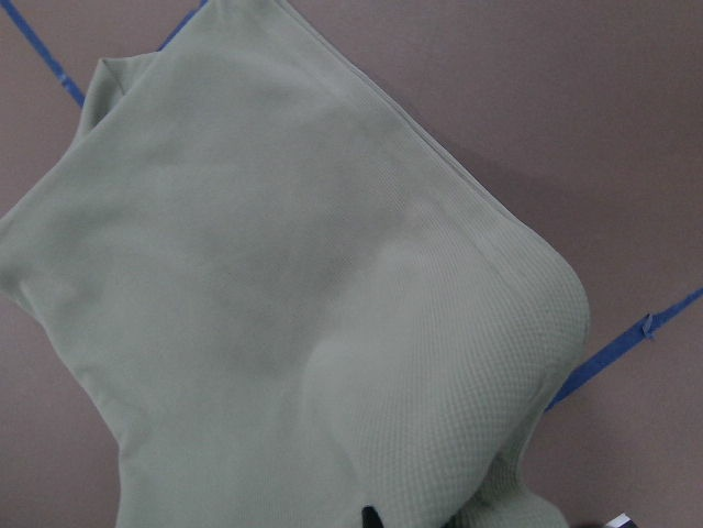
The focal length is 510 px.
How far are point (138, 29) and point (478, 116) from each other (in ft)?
0.96

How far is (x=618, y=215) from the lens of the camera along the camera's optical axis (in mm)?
322

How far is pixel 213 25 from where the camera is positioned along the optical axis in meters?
0.40

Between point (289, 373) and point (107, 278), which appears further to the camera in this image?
point (107, 278)

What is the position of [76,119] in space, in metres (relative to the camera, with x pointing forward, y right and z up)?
(0.440, -0.240, 0.124)

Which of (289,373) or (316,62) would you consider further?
(316,62)

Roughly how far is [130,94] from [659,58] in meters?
0.39

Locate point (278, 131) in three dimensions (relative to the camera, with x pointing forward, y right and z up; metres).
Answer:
(0.380, -0.056, 0.098)

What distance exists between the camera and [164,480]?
0.37 metres

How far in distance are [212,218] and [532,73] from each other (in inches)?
9.75

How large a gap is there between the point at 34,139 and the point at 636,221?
1.604ft

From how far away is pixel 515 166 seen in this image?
340 millimetres

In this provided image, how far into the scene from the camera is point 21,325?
1.458 feet

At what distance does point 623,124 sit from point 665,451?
20.4 cm

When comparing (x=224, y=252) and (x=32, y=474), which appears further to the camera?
(x=32, y=474)

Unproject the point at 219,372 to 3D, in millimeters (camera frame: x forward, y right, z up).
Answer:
(364, -96, -79)

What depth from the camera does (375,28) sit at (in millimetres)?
370

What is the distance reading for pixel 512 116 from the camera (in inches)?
13.47

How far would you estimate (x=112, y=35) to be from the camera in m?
0.43

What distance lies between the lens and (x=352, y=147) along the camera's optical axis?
1.202 feet

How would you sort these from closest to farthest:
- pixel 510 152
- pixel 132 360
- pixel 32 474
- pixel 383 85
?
pixel 510 152
pixel 383 85
pixel 132 360
pixel 32 474

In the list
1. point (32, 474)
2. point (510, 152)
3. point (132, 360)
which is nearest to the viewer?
point (510, 152)

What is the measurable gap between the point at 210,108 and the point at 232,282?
0.14m
